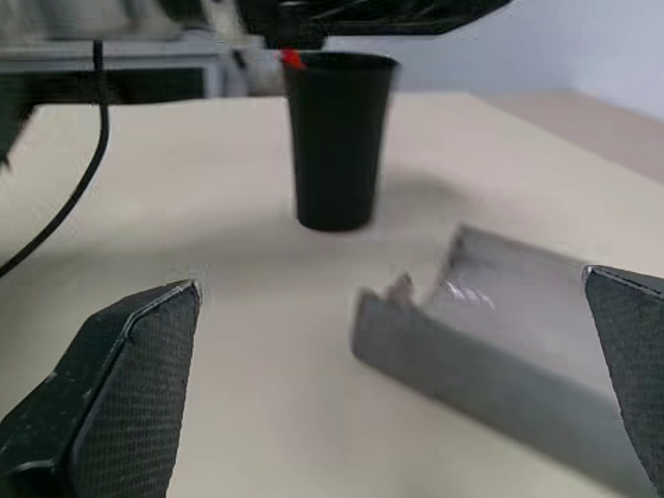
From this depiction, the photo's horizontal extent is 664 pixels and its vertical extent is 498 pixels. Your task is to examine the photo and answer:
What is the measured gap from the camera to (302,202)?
0.399 meters

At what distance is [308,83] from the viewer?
34.0 cm

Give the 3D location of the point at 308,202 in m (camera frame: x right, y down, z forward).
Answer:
(-0.016, -0.033, 0.394)

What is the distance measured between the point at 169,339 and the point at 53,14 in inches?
8.64

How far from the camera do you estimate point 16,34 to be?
0.243 m

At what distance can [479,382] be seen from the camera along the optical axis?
23.3 centimetres

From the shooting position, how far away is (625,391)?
8.6 cm

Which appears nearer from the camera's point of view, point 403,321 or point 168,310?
point 168,310

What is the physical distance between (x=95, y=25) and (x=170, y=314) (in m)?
0.214

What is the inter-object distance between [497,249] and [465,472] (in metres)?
0.140

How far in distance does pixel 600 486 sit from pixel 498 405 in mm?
48

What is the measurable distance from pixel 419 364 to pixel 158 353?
0.612 ft

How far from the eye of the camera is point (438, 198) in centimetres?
46.0

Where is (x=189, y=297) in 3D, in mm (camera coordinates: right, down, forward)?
(-24, 8, 93)

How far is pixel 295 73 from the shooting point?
1.127ft

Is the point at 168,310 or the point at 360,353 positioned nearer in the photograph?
the point at 168,310

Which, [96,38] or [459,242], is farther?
[459,242]

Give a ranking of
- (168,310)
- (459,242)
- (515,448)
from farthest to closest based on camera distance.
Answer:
(459,242), (515,448), (168,310)

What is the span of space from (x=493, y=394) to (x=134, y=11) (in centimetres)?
23.1

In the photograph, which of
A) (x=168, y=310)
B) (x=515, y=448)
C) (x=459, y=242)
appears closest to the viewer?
(x=168, y=310)

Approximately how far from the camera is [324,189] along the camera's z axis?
1.251 ft

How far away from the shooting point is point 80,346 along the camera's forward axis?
69mm

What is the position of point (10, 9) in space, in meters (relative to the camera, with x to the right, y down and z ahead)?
(-0.136, -0.101, 0.233)
